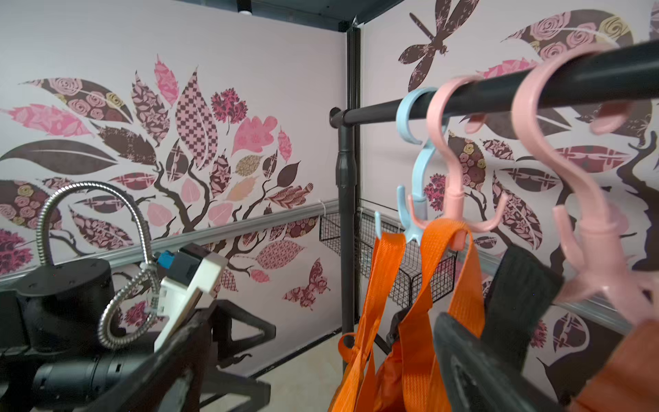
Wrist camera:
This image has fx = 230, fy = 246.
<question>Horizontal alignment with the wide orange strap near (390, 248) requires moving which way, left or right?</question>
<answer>right</answer>
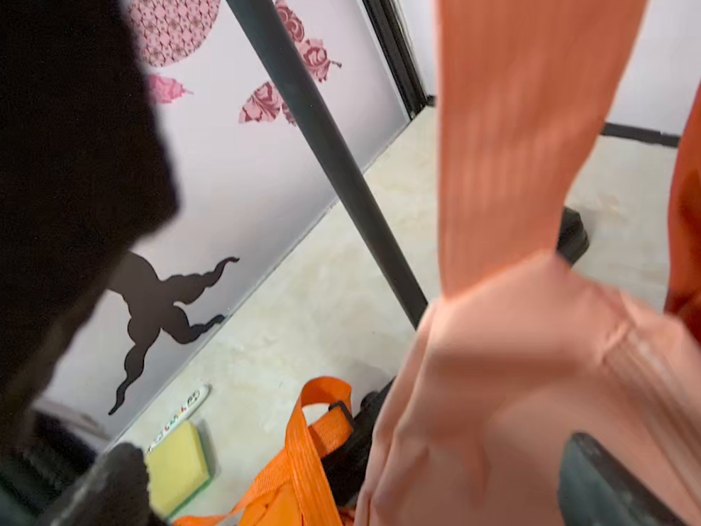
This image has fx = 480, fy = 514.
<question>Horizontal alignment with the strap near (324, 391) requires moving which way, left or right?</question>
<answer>left</answer>
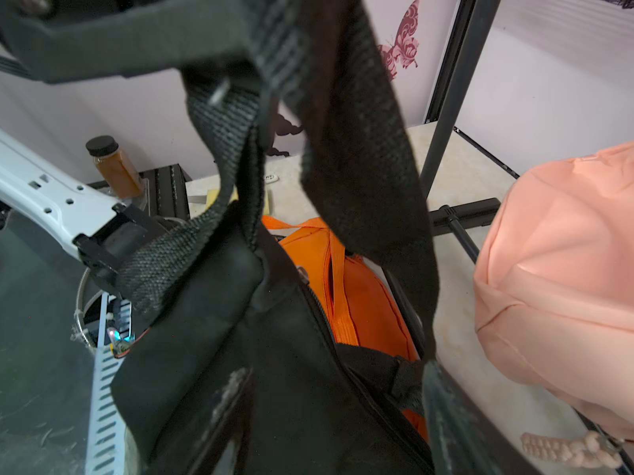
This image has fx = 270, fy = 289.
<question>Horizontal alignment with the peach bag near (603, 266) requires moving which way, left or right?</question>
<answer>right</answer>
